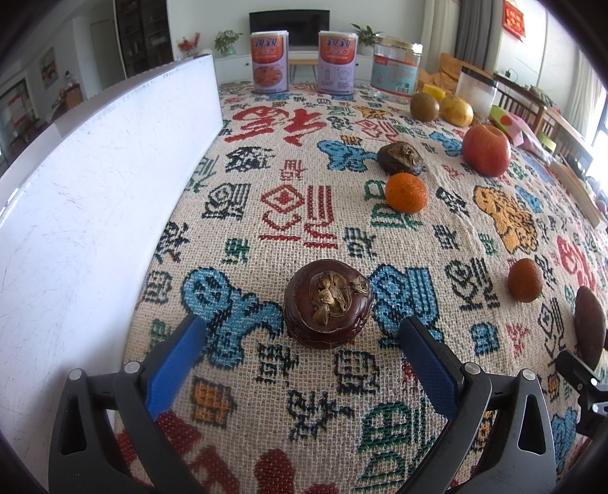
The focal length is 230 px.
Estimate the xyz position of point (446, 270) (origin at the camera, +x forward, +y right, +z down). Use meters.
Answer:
(0.132, 0.094, 0.012)

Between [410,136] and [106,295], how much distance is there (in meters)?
0.33

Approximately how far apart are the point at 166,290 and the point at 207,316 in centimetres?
3.4

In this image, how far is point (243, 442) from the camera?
7.7 centimetres

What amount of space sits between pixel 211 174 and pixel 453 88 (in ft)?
6.92

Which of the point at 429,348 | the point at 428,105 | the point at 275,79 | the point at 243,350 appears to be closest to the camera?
the point at 429,348

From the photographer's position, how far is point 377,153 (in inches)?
8.36

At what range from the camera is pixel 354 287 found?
0.10 meters

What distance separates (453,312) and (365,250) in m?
0.07

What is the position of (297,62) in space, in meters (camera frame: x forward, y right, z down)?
(1.817, -0.041, -1.929)

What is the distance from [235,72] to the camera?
6.506ft

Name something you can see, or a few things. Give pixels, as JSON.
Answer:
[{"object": "dark water chestnut", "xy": [328, 303]}]

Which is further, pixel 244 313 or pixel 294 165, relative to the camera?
pixel 294 165

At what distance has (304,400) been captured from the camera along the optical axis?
0.298 feet

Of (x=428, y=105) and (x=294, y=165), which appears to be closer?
(x=294, y=165)

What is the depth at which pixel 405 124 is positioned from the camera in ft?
0.88

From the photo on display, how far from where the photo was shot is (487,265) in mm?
133

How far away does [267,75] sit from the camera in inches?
12.21
